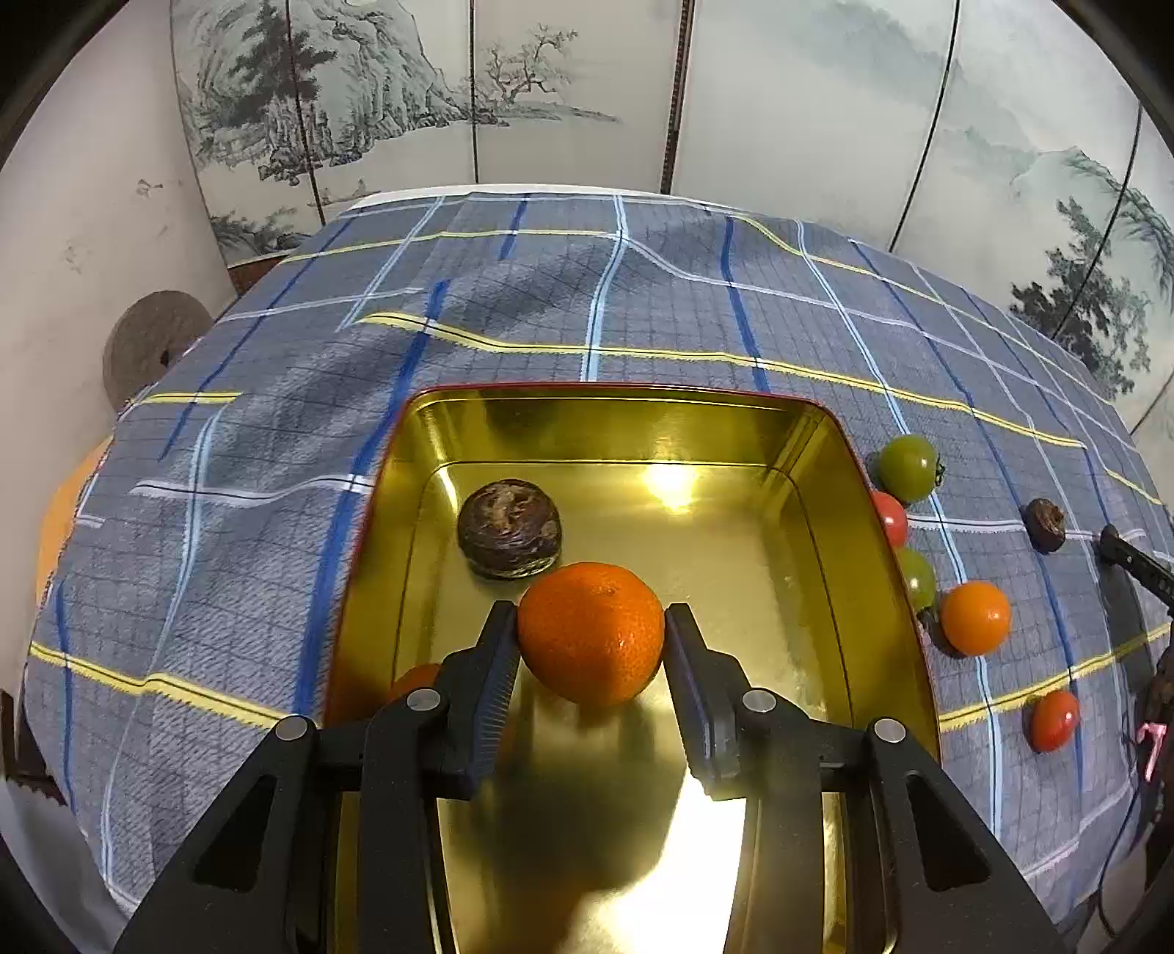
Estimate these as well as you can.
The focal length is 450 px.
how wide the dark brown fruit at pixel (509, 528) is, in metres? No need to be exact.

0.04 m or so.

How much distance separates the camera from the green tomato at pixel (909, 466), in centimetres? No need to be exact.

The camera is 19 cm from the green tomato at pixel (909, 466).

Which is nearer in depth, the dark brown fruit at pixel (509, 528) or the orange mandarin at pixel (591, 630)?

The orange mandarin is the nearer one.

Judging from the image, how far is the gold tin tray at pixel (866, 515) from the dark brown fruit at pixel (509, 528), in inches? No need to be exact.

5 in

